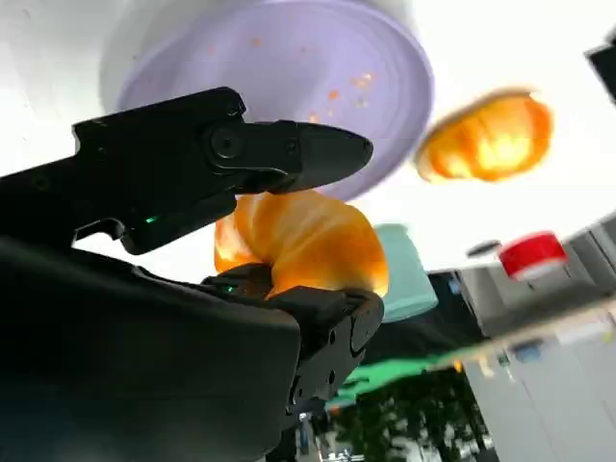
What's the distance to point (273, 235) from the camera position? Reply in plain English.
About 0.143 m.
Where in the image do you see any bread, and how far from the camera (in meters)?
(303, 242), 0.137 m
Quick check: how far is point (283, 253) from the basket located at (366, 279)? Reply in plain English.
I'd need a view that shows the basket, and this one doesn't.
